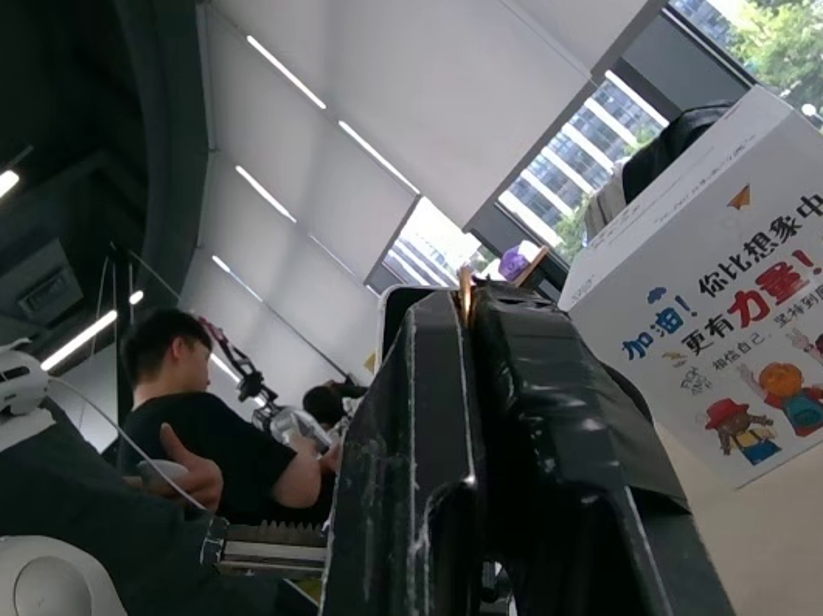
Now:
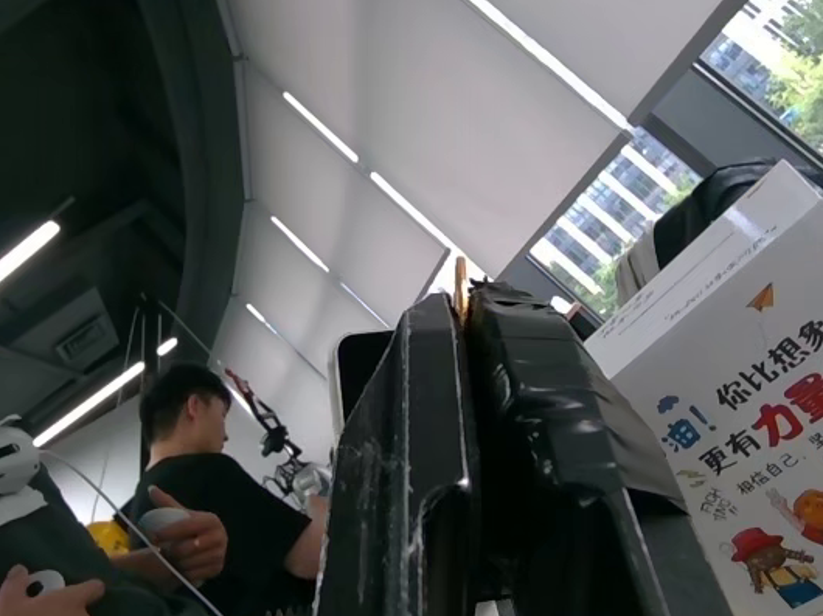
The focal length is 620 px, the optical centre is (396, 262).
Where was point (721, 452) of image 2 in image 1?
[700, 335]
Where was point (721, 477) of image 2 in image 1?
[699, 356]
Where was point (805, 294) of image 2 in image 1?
[776, 193]
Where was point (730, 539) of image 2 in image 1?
[705, 410]
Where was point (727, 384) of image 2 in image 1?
[708, 274]
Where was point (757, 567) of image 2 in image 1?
[726, 432]
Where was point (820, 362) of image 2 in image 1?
[786, 252]
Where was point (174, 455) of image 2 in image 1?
[160, 395]
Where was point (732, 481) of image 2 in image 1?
[708, 360]
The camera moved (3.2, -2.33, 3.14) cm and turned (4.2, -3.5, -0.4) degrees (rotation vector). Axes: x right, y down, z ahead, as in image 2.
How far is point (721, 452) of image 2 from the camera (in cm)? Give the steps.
In image 1: (700, 335)
Lens distortion: small
Corrected for the turn = (700, 335) rotated by (-4.2, 3.5, 0.4) degrees = (752, 387)
Parallax in y = 387 − 452 = -65 px
Pixels from centre = 387 − 262 = 125 px
Depth = (focal length × move down − pixels from centre × move ahead) ÷ parallax = (620 × (-2.33) − 125 × 3.14) ÷ (-65) = (-1444.6 − 392.5) ÷ (-65) = -1837.1 ÷ (-65) = 28.3 cm
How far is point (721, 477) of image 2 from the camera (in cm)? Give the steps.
In image 1: (699, 356)
Lens distortion: small
Corrected for the turn = (699, 356) rotated by (-4.2, 3.5, 0.4) degrees = (751, 409)
Parallax in y = 409 − 477 = -68 px
Pixels from centre = 409 − 262 = 147 px
Depth = (focal length × move down − pixels from centre × move ahead) ÷ parallax = (620 × (-2.33) − 147 × 3.14) ÷ (-68) = (-1444.6 − 461.58) ÷ (-68) = -1906.18 ÷ (-68) = 28.0 cm
